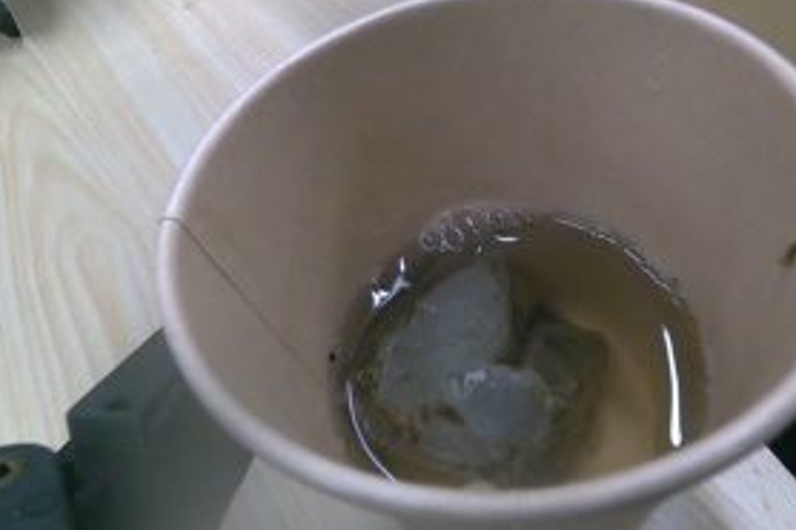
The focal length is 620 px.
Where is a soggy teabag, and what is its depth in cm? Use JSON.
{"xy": [476, 368], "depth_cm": 8.8}
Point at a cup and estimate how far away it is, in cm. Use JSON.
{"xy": [579, 98], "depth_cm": 8.7}
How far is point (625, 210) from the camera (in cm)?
9.5
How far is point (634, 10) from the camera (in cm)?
7.5
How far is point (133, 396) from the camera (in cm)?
6.6
